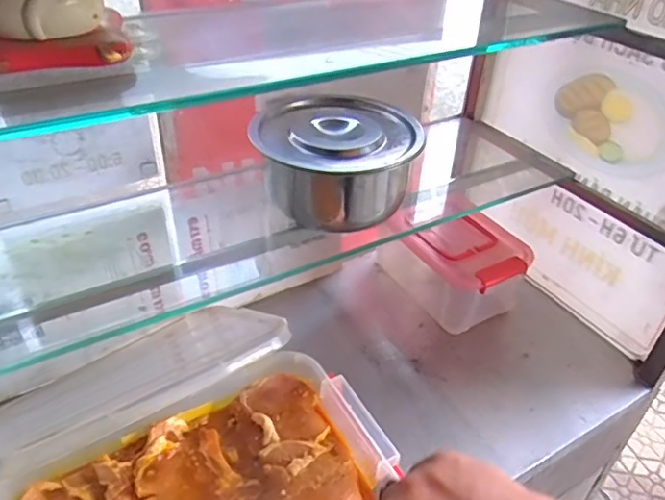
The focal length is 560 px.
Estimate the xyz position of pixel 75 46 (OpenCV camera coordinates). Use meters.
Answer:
(-0.233, -0.184, 0.509)

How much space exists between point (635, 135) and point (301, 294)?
60.1cm

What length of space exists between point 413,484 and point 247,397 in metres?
0.41

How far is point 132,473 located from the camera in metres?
0.63

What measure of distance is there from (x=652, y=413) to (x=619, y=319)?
4.964 ft

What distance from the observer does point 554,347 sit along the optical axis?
97.9 centimetres

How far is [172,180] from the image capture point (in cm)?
112.3

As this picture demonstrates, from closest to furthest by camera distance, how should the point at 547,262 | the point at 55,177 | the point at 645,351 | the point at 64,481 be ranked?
the point at 64,481 → the point at 55,177 → the point at 645,351 → the point at 547,262

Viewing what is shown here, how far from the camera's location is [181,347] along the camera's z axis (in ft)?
2.99

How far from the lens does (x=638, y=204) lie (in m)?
0.86

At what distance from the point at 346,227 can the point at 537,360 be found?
43.7 centimetres

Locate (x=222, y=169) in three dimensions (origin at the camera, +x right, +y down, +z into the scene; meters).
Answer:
(-0.223, -0.163, 1.139)

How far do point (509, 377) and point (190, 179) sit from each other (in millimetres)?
706

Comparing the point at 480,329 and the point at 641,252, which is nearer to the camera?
the point at 641,252

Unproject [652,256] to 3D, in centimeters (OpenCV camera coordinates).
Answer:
(48.8, 1.0, 85.6)

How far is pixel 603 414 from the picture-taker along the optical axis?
0.86 m

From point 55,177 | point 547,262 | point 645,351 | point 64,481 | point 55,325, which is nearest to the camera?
point 64,481

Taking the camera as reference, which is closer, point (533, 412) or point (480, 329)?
point (533, 412)

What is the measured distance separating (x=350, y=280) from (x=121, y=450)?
1.792 ft

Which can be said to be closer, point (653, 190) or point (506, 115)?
point (653, 190)

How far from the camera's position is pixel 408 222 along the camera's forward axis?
39.41 inches

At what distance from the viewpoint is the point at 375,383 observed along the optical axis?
0.89 meters

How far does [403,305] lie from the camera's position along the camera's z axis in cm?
101.1
